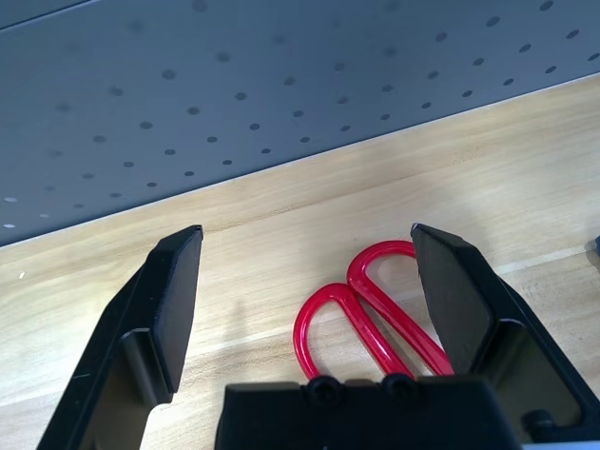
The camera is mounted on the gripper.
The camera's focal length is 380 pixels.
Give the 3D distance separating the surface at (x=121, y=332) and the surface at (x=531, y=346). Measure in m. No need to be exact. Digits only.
0.08
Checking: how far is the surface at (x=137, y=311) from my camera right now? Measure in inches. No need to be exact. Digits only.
3
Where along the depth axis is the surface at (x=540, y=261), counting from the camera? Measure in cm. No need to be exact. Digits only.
19
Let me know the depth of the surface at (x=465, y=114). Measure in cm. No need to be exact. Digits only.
23
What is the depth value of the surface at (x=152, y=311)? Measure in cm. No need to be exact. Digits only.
8
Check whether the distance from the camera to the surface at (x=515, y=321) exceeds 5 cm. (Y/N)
Y.
